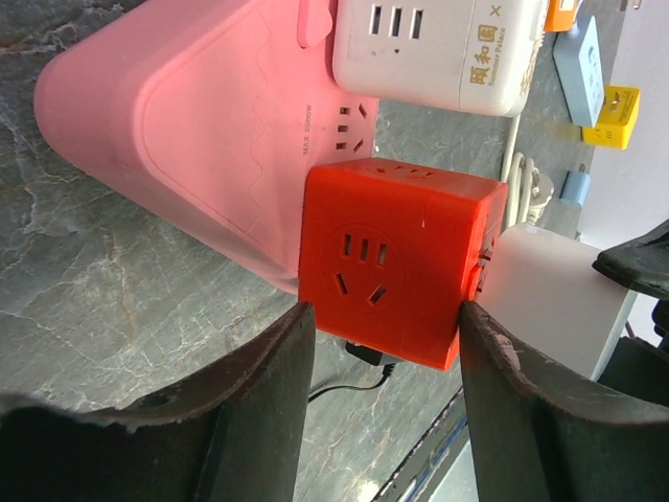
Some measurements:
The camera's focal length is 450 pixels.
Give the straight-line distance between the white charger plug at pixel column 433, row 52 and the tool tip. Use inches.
3.1 inches
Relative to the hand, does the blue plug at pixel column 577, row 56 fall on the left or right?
Right
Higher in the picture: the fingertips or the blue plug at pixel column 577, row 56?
The blue plug at pixel column 577, row 56
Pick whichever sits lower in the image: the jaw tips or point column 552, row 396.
Point column 552, row 396
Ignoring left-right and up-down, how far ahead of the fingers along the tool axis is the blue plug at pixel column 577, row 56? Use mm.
327 millimetres
